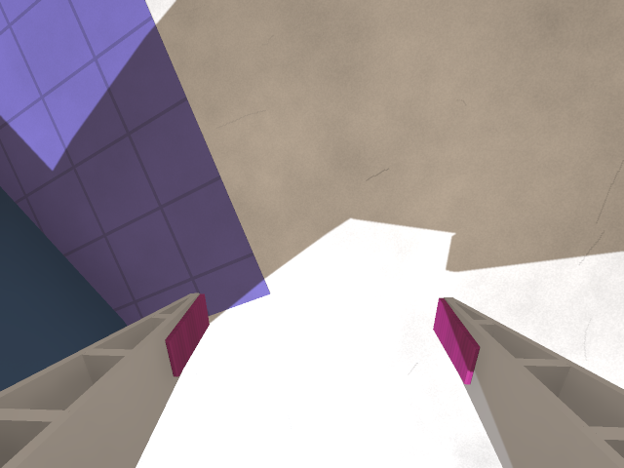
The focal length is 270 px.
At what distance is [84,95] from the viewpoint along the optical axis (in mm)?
152

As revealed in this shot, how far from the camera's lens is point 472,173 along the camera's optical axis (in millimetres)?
118

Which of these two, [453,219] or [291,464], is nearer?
[453,219]

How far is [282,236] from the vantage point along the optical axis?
0.14 metres

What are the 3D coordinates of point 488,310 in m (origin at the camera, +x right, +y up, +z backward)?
(0.081, -0.035, -0.124)

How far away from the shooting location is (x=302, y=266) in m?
0.14

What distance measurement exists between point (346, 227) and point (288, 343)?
0.232 ft

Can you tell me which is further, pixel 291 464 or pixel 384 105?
pixel 291 464

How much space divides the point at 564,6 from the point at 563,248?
0.09 m

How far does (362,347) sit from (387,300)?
1.12 inches

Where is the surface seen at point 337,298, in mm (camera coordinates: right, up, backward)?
(13, -33, -138)

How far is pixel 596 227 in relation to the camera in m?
0.11

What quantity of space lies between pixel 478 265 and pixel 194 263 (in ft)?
0.47

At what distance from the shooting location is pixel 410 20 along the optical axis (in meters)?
0.12

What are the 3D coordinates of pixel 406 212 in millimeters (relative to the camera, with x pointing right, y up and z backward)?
(43, 10, -126)

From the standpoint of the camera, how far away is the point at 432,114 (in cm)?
11.8

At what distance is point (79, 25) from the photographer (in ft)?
0.48

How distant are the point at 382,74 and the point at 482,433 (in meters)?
0.17

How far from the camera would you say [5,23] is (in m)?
0.16

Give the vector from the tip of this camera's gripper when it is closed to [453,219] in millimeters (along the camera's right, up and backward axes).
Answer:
(61, 36, -19)

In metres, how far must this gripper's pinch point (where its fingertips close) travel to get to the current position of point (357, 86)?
0.10

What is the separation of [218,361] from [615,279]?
0.19 m

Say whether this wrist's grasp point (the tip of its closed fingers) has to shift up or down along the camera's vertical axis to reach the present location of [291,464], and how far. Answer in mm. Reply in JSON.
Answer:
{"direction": "down", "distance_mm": 104}
